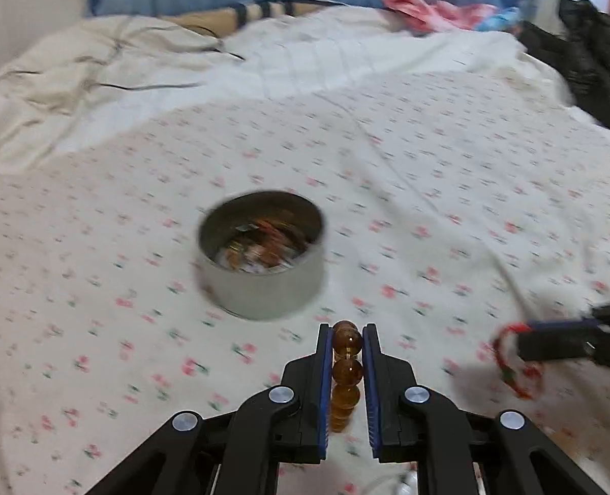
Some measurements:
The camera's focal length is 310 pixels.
farther one between the spot at column 114, row 113 and the spot at column 291, row 209: The spot at column 114, row 113
nearer to lens (the spot at column 241, row 251 / the spot at column 161, row 91): The spot at column 241, row 251
closer: the spot at column 390, row 253 or the spot at column 496, row 10: The spot at column 390, row 253
lens-to-spot at column 164, row 266 distance: 24.9cm
